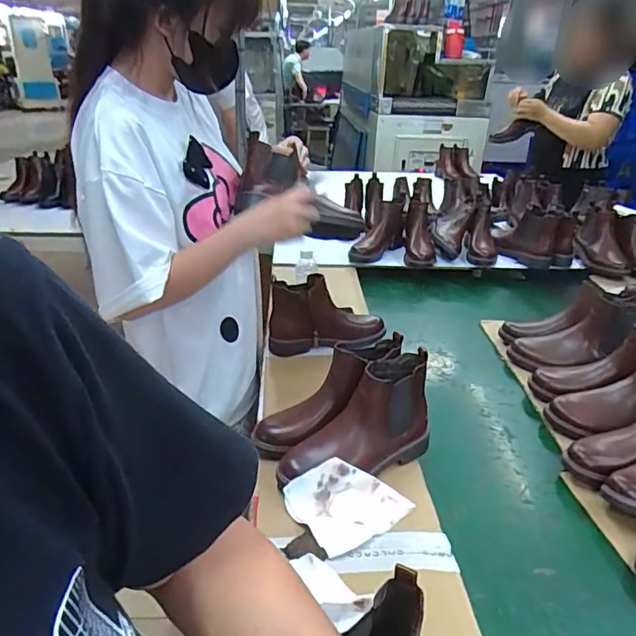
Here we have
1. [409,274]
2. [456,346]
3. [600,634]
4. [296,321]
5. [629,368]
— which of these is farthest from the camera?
[409,274]

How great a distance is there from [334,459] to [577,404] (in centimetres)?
48.0

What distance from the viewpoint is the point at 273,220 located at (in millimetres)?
854

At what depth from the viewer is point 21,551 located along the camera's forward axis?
0.200 m

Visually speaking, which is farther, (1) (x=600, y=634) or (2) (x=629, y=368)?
(2) (x=629, y=368)

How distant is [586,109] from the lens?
79.99 inches

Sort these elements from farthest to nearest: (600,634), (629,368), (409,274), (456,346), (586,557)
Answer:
(409,274) > (456,346) > (629,368) > (586,557) > (600,634)

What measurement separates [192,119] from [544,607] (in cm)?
91.9

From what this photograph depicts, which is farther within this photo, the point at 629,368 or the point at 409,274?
the point at 409,274

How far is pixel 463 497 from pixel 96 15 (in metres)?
0.946

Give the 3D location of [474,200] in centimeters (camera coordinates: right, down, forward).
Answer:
(49.2, -37.0, 163.6)

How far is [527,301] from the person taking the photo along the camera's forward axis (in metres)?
1.411

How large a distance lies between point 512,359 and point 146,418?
965mm

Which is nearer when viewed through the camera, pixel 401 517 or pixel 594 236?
pixel 401 517

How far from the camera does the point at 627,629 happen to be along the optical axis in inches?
23.91

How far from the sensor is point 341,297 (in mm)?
1295

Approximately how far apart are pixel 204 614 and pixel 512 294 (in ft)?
4.271

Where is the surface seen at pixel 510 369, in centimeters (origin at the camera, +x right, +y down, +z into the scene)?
(40.4, 10.7, 108.8)

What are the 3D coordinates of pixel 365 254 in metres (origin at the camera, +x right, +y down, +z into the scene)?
(0.141, -0.188, 1.544)

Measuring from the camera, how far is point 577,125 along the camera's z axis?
209.3 cm

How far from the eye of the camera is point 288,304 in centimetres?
104.9

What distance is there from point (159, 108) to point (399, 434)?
0.667m

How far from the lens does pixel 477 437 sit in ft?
2.963
